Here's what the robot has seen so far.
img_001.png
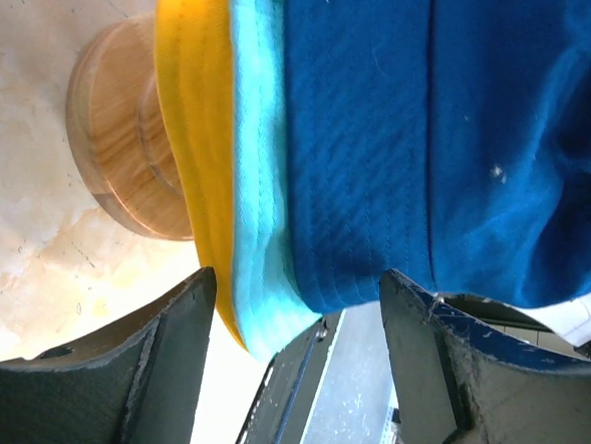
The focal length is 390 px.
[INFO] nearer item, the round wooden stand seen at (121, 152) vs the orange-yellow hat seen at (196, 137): the orange-yellow hat
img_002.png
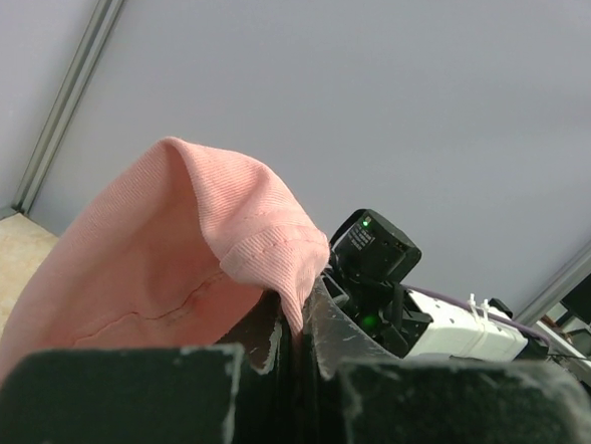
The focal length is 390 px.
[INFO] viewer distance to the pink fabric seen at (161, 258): 16.2 cm
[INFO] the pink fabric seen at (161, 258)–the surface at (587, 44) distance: 82.8 cm
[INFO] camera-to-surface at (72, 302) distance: 15.9 cm
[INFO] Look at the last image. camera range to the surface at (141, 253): 15.9 cm
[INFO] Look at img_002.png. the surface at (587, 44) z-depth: 67.8 cm
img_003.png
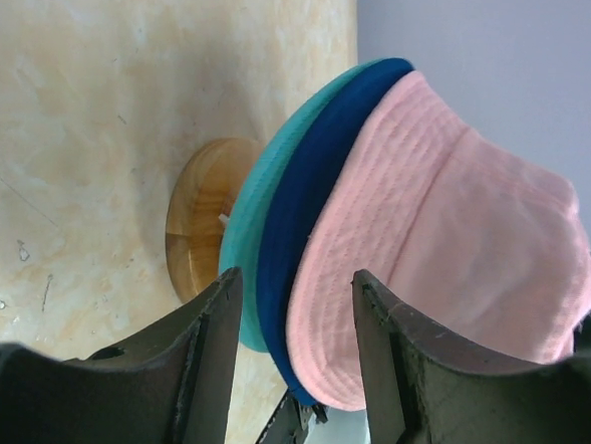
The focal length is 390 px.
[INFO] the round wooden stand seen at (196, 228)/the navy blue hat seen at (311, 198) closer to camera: the navy blue hat
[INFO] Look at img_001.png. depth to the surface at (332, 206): 14.4 cm
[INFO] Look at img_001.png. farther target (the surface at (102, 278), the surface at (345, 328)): the surface at (345, 328)
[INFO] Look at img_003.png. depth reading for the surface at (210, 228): 27.8 cm
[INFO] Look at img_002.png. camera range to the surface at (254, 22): 69.9 cm
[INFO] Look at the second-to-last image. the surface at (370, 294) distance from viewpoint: 37.3 cm
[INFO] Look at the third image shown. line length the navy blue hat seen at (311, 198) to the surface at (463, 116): 57.0 cm
